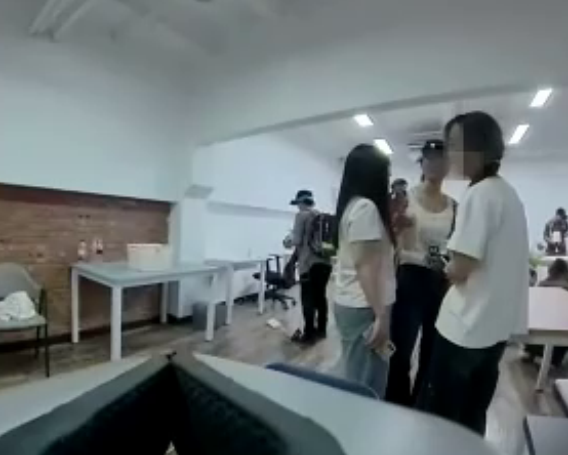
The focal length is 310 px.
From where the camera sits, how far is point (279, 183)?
5.673 m

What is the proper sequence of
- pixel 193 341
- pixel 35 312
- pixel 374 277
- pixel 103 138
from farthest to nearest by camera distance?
pixel 193 341 → pixel 103 138 → pixel 35 312 → pixel 374 277

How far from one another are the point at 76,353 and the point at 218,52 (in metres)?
3.539

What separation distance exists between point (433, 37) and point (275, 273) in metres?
3.741

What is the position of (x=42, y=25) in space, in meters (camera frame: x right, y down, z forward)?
(-1.846, -1.693, 1.650)

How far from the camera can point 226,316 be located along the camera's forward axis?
364.5 cm

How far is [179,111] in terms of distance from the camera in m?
3.336

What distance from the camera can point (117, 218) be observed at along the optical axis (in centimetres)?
279.8

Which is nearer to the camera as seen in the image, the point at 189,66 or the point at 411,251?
the point at 411,251

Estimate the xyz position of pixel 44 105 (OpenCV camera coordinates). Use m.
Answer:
(-1.948, -1.045, 1.906)

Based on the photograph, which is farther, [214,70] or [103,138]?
[214,70]

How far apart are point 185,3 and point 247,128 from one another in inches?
56.08

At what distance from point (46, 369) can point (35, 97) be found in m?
2.259

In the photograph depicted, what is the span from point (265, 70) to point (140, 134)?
1.476 m

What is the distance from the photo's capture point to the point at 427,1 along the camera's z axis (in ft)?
7.376

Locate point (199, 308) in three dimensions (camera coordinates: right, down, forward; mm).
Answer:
(-943, 971, 3488)

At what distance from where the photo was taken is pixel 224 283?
4.116 metres

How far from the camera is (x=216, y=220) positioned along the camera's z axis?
4205 mm

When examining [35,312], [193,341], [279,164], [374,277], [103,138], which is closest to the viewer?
[374,277]

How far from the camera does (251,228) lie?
16.333 ft

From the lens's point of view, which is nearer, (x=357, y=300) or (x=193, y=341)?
(x=357, y=300)

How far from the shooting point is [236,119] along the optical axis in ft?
10.433

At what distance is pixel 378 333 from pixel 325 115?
6.818 ft
